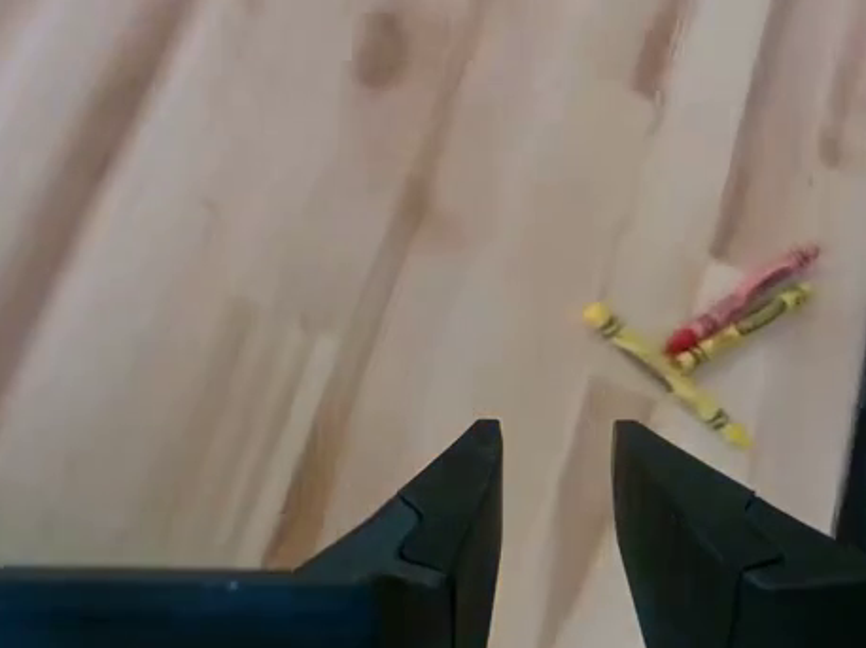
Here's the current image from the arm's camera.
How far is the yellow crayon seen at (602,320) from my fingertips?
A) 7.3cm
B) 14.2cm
B
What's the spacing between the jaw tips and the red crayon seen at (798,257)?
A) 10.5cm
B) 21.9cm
B
